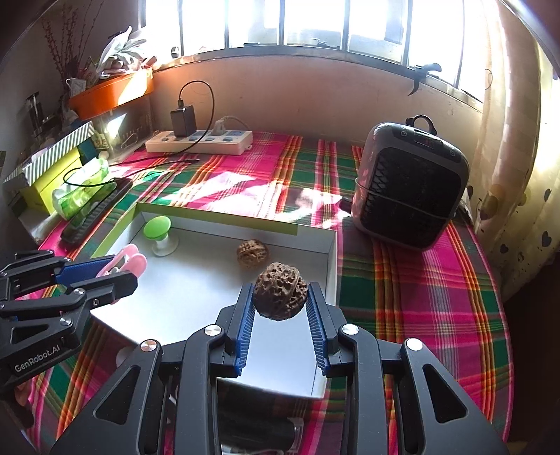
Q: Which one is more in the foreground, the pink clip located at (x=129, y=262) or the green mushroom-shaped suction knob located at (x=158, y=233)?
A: the pink clip
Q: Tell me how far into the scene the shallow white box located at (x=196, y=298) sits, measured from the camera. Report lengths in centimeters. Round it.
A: 18 centimeters
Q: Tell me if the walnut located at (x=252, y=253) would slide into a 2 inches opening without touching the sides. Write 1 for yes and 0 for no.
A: 1
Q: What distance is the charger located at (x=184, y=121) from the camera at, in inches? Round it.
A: 15 inches
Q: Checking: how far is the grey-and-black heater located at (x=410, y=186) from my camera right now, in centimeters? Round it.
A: 18 centimeters
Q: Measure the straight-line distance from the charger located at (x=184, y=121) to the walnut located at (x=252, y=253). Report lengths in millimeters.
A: 357 millimeters
